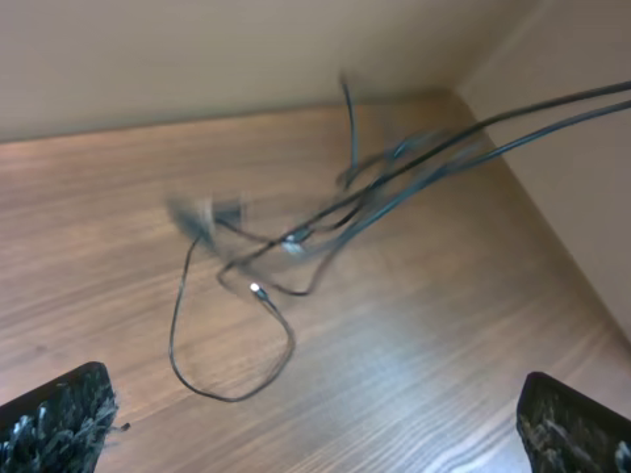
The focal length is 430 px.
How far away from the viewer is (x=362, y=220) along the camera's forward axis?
0.726 meters

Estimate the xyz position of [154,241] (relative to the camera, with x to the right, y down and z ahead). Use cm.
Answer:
(-21.2, 0.6, 56.3)

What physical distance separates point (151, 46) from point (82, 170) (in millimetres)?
186

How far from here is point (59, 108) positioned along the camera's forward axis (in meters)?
0.555

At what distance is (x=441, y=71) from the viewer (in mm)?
947

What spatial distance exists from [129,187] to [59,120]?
125 mm

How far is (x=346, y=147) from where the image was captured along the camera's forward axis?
0.792 meters

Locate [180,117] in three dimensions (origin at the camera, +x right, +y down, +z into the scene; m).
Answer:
(-0.212, -0.188, 0.675)

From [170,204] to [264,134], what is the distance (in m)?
0.216

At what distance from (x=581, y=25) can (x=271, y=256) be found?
0.748m

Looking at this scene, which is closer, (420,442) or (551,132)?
(420,442)

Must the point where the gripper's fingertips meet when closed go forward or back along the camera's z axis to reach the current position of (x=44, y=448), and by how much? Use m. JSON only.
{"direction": "back", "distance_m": 0.021}

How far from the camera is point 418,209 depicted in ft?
2.604

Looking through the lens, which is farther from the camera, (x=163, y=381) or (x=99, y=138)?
(x=99, y=138)

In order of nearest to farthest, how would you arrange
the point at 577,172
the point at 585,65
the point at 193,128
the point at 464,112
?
the point at 193,128 < the point at 585,65 < the point at 577,172 < the point at 464,112

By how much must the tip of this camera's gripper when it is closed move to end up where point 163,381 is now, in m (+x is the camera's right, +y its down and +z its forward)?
(-0.175, 0.133, 0.395)

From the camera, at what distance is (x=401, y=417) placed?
1.927 feet

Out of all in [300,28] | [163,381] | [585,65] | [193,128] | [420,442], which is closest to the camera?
[163,381]

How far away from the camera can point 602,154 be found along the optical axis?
828mm

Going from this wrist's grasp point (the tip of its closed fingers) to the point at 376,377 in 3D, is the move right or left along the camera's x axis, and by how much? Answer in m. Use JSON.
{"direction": "right", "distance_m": 0.086}

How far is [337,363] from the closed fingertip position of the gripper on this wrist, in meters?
0.513

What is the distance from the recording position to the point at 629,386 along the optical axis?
802 mm

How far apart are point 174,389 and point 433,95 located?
83.7cm

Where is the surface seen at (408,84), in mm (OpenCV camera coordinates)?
(205, -334, 935)

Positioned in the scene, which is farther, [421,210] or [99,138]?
[421,210]

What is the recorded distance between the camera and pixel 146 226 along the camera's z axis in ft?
1.866

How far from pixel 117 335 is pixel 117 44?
346mm
